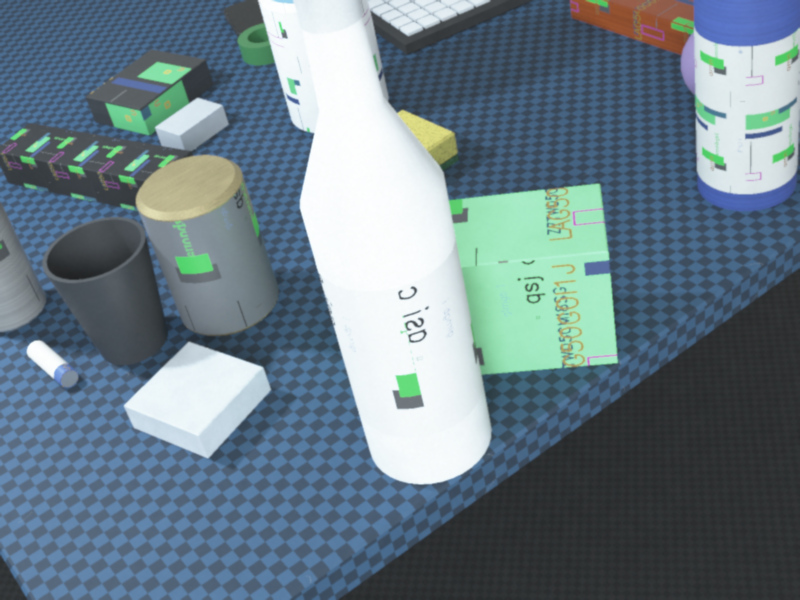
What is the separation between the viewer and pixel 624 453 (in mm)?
1528

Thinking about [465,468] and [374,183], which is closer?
[374,183]

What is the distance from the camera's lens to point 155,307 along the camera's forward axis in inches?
32.05

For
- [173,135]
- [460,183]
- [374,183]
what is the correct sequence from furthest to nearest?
[173,135], [460,183], [374,183]

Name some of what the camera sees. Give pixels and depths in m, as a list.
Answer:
- battery (52, 364): 0.819 m

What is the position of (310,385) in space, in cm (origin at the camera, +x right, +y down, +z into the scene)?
(-5.9, 5.7, 77.5)

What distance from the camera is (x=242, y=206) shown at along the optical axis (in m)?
0.785

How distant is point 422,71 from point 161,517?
0.527m

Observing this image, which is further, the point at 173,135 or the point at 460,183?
the point at 173,135

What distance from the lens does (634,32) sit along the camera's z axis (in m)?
1.044

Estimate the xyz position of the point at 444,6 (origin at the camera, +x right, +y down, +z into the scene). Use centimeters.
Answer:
(4.3, -28.4, 112.8)

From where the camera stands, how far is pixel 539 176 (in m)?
0.912

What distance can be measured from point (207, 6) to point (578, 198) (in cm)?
68.0

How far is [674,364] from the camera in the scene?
5.364 ft

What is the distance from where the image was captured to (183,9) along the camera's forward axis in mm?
1274

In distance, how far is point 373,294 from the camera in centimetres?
59.9

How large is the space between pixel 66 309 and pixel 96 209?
13.2 centimetres

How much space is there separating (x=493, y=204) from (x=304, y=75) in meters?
0.302
